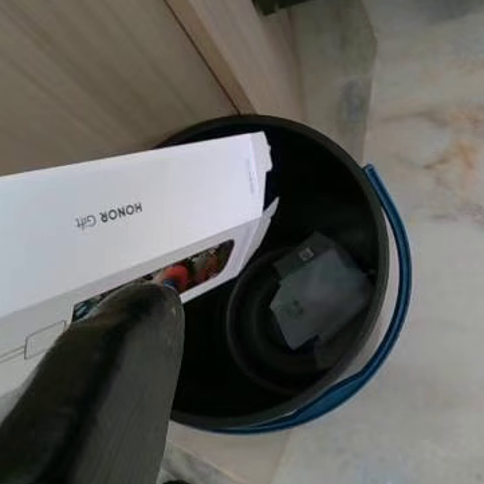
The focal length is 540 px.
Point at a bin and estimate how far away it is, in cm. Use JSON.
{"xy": [384, 236], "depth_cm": 45.9}
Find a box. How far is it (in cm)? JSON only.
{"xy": [58, 242], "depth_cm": 26.8}
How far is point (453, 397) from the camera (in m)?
0.66
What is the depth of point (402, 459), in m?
0.66
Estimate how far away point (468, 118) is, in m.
0.75
